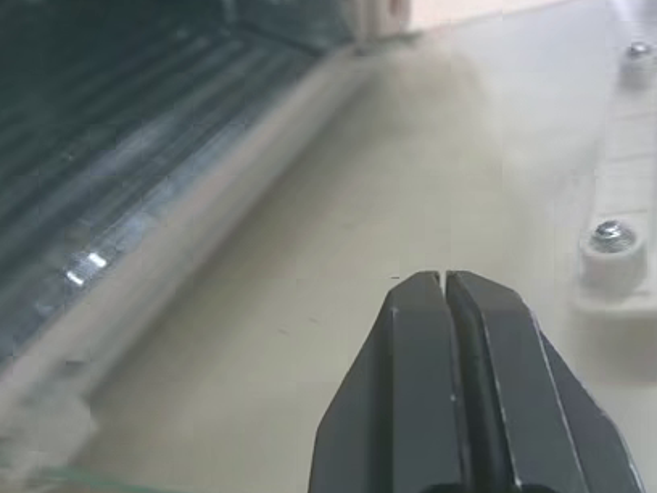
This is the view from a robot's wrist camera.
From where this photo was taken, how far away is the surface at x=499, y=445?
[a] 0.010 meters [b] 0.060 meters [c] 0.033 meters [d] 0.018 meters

[b]

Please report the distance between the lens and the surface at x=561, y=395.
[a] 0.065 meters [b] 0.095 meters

[a]

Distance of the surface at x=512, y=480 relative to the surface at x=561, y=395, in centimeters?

1.2 centimeters.

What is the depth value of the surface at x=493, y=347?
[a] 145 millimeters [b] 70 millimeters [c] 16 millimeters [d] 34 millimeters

[b]

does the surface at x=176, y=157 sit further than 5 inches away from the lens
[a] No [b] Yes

[b]

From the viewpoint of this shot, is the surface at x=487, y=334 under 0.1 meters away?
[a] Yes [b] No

[a]

